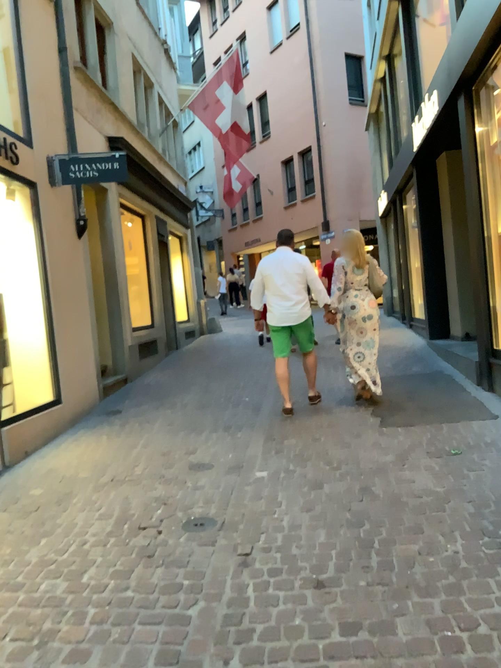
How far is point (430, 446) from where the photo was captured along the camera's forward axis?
394 centimetres

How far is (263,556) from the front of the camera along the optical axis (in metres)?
2.71

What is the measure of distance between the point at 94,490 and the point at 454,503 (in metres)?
2.24

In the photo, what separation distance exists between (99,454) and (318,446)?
1.75 meters

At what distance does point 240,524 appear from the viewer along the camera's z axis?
10.1 ft

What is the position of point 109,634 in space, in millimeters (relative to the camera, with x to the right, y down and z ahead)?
(-552, 1215, 2213)

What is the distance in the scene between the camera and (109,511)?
11.0 feet

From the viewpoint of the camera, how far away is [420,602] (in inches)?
86.4

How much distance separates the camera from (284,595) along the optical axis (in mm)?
2359

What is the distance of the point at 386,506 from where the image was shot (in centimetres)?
308

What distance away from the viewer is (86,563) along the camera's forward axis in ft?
9.04

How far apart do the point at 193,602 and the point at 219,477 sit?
143 centimetres

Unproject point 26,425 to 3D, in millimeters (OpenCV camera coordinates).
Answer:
(-1884, 833, 4727)

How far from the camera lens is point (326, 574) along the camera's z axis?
2.47 metres

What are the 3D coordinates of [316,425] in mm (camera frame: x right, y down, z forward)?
(571, 849, 4820)

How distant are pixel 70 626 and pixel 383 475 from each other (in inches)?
80.3
